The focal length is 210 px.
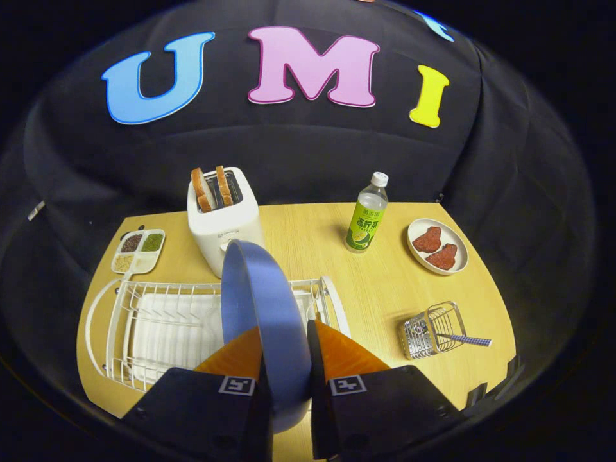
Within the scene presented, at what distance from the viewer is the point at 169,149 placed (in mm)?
441

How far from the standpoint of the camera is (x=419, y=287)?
0.432m

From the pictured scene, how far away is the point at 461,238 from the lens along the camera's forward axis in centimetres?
57.1

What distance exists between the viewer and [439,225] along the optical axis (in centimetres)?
57.2

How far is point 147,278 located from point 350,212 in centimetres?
58.2

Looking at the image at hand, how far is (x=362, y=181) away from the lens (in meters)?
0.696

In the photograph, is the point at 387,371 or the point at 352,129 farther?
the point at 352,129

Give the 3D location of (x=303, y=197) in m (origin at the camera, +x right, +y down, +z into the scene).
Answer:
(-0.015, -0.129, 0.694)

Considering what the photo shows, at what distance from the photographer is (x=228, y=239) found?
329 millimetres

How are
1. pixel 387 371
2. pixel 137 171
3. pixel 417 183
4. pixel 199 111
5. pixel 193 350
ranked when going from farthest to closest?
pixel 417 183, pixel 137 171, pixel 199 111, pixel 193 350, pixel 387 371

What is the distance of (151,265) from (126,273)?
0.077 metres

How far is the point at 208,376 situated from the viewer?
58mm

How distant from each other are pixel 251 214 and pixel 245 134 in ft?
1.009

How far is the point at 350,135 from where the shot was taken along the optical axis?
550 millimetres

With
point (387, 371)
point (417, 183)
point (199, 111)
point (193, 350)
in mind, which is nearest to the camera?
point (387, 371)

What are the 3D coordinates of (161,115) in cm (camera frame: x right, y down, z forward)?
(-36.4, -34.6, 35.6)

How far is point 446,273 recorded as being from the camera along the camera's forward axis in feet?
1.448

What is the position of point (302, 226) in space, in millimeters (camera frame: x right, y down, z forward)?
(-14, -15, 555)

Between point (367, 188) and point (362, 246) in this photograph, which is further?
point (362, 246)

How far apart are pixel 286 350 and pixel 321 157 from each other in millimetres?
598

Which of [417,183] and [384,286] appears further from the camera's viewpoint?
[417,183]

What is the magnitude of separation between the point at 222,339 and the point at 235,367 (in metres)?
0.287

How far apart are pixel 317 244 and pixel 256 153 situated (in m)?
0.327
